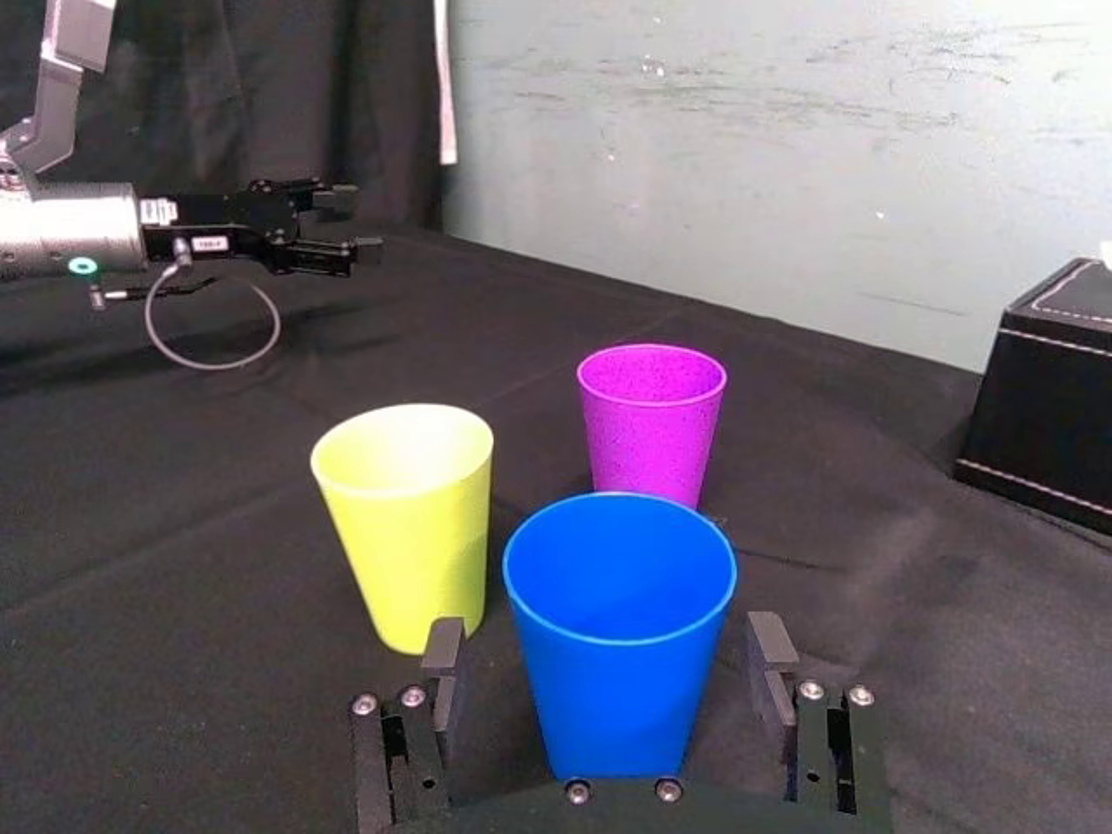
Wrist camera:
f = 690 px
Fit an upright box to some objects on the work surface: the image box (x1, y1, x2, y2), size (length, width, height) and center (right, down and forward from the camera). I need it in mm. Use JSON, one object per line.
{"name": "blue plastic cup", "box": [502, 493, 738, 778], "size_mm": [62, 60, 84], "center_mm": [18, 75, 203]}

